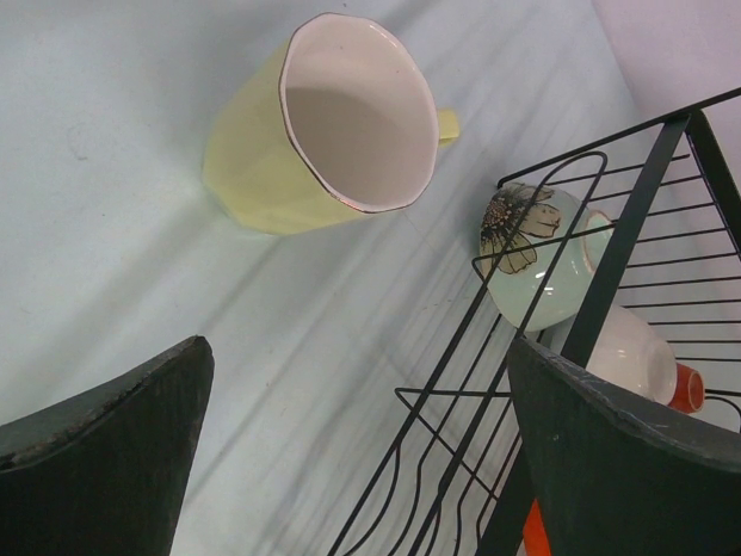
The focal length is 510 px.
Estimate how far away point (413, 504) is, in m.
0.355
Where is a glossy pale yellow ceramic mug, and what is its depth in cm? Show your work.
Pixel: (329, 130)
Edge pixels: (246, 225), (412, 59)
Span in pixels = sqrt((412 - 246)^2 + (225 - 59)^2) = 235 px
Real span ≈ 11.2 cm
Depth = focal length * real span / span in pixels = 510 * 11.2 / 235 = 24.3 cm
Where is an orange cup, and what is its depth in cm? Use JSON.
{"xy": [689, 396], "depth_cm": 45.7}
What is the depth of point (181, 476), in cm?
12.4
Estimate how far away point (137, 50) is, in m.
0.264
